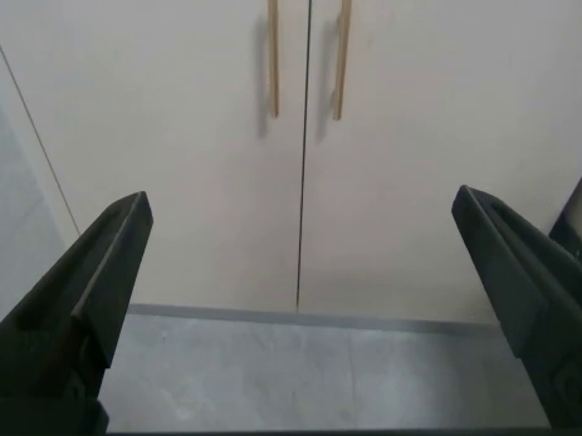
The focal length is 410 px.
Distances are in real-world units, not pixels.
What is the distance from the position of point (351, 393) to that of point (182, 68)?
26.48 inches

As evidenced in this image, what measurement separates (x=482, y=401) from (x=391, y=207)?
0.47 meters

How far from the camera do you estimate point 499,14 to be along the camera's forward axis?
0.46m

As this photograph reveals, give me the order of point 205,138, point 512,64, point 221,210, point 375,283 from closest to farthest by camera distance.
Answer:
point 512,64 < point 205,138 < point 221,210 < point 375,283

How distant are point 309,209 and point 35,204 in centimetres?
44.6

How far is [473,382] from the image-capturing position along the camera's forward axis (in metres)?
0.84

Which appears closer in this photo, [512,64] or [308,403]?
[512,64]

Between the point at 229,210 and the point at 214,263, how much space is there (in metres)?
0.13

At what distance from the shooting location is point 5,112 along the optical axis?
0.56 meters

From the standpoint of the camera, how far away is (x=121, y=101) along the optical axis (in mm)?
549

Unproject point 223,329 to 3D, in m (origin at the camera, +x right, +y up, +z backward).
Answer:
(-0.159, -0.258, -0.921)

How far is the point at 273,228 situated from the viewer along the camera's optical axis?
68.9 centimetres

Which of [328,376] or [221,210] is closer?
[221,210]

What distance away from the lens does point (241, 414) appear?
77.7 centimetres

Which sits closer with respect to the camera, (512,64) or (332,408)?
(512,64)

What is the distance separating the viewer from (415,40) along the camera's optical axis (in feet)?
1.59

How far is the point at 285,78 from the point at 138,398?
26.43 inches

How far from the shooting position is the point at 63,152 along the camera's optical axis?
0.60 metres

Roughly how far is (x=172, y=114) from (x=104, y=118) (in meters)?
0.10

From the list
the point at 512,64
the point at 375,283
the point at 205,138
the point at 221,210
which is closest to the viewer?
the point at 512,64

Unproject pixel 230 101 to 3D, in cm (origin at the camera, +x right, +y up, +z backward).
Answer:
(-8.3, 15.6, -54.4)

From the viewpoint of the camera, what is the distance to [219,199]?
0.65 m

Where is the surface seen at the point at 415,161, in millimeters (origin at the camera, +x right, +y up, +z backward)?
(176, 80, -592)
